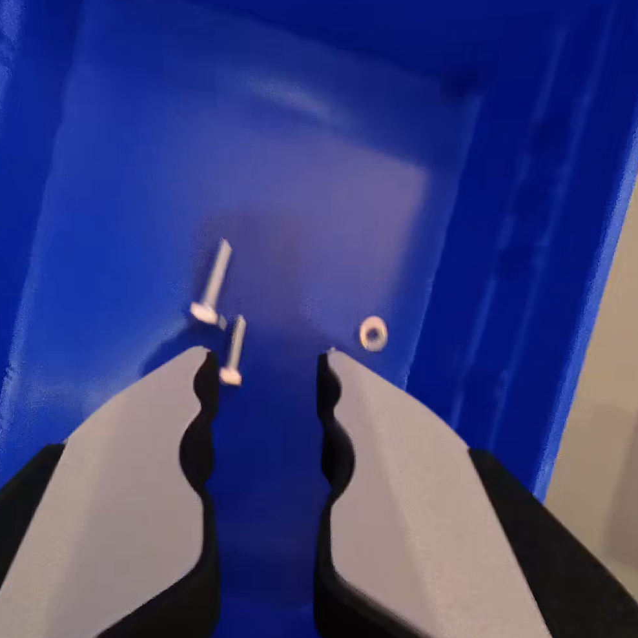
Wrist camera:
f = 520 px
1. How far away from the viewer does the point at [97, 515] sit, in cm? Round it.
About 7 cm.
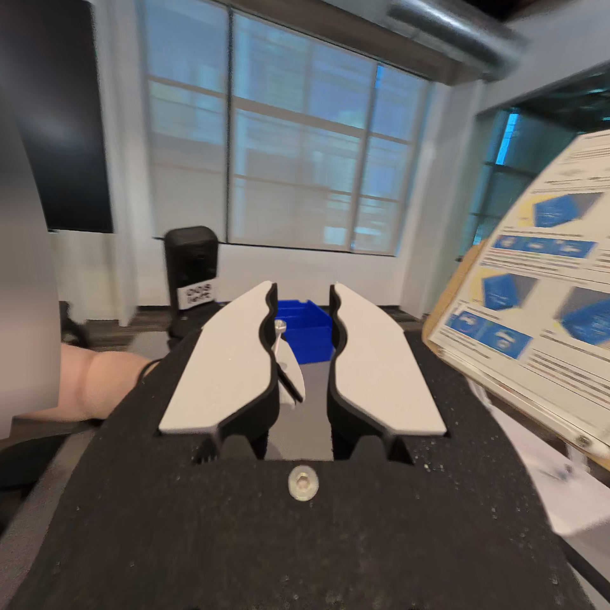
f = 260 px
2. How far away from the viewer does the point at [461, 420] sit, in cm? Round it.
About 6 cm.
